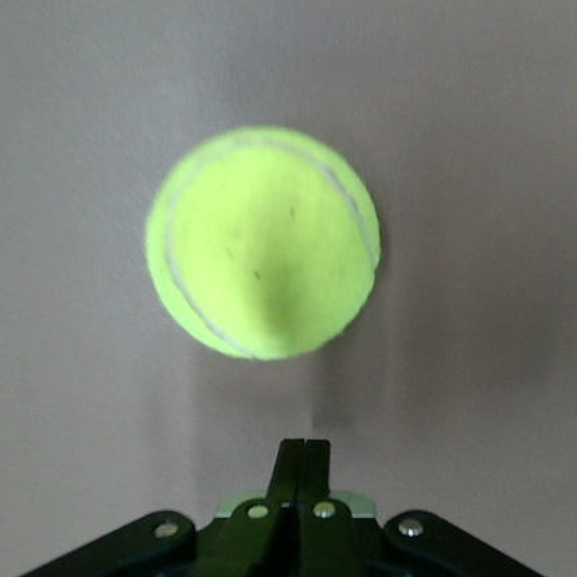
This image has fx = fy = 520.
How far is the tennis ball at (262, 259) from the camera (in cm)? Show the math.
Physical size ≈ 6.1 cm
Edges: (262, 128), (262, 358)
Apparent size = 358 − 128 = 230 px
Distance = focal length × physical size ÷ apparent size = 520 × 6.1 ÷ 230 = 13.8 cm
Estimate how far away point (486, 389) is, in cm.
18.9
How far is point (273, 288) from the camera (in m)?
0.128
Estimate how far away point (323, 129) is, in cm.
17.7
